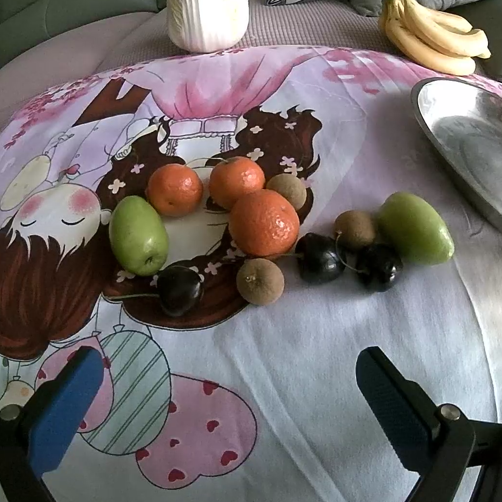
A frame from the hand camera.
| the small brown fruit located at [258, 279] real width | 2.6 cm. |
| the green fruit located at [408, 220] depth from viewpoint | 14.8 cm. |
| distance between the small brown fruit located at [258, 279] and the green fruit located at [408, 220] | 9.5 cm. |
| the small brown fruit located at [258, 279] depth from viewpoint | 15.6 cm. |
